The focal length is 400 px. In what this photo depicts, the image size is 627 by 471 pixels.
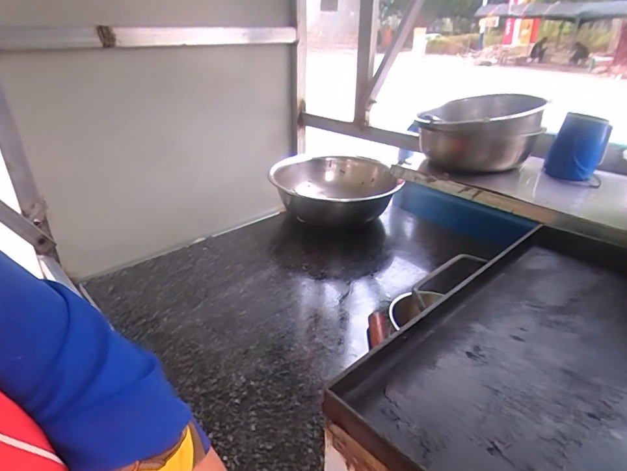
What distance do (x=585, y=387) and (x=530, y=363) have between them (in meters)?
0.05

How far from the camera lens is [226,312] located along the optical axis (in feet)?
2.44

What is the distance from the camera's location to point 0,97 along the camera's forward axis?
0.83m

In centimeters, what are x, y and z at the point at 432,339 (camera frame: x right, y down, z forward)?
(12.7, 11.1, 43.3)

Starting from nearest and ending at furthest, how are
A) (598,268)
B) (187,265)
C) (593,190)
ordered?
(598,268)
(593,190)
(187,265)

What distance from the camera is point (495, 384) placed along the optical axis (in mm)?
379

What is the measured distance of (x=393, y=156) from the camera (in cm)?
119.6

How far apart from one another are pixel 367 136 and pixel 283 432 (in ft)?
2.90

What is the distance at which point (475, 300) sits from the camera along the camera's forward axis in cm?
48.8

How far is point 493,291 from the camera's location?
0.51 meters

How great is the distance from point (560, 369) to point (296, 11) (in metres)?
1.09

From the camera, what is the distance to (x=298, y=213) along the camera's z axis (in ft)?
3.32

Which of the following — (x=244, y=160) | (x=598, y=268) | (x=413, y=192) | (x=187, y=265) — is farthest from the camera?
(x=244, y=160)

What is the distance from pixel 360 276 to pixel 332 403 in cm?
56.5

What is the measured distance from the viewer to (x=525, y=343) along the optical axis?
43.3cm

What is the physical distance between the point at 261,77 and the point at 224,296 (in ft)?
2.49

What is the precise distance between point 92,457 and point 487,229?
1.13 metres

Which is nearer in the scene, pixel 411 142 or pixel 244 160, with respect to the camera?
pixel 411 142

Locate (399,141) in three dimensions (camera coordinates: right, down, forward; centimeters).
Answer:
(23.8, -26.2, 112.5)

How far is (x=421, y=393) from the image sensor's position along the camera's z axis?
0.37 m

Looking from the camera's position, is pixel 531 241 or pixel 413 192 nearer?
pixel 531 241

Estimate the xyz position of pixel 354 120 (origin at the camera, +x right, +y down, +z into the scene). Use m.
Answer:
(0.121, -0.343, 1.207)

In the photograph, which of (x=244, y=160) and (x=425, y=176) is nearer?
(x=425, y=176)
